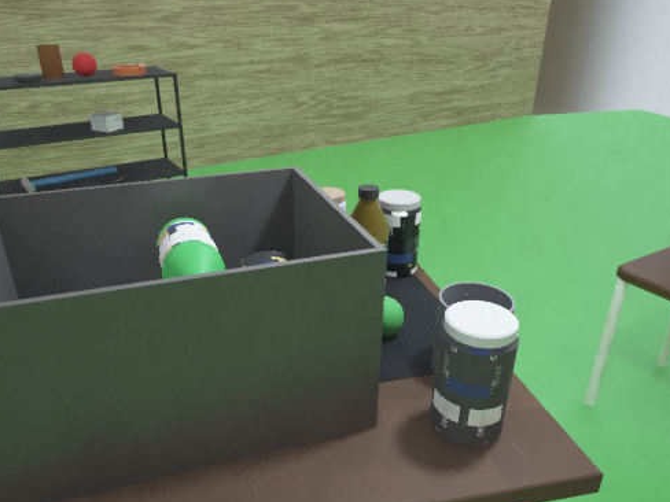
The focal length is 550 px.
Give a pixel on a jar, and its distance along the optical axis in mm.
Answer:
[474,372], 553 mm

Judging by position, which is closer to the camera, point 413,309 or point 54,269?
point 54,269

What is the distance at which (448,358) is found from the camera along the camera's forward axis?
0.57 m

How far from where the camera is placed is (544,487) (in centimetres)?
55.8

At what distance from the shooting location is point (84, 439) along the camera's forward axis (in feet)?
1.63

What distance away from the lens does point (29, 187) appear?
181.6cm

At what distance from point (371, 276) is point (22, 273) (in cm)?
47.3

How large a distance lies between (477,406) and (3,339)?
44.6 centimetres

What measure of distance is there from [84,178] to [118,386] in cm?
169.3

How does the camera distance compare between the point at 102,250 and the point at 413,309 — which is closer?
the point at 102,250

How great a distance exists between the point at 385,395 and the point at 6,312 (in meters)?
0.43

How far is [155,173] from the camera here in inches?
80.20

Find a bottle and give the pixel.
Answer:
[187, 248]

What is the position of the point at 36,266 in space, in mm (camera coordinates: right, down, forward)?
(-392, 21, 703)

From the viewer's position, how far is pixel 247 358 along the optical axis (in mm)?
524

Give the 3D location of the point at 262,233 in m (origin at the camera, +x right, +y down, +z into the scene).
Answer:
(-0.105, -0.025, 0.799)

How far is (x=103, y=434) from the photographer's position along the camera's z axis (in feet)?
1.65

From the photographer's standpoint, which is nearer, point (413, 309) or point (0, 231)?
point (0, 231)

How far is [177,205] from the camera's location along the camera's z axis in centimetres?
73.8
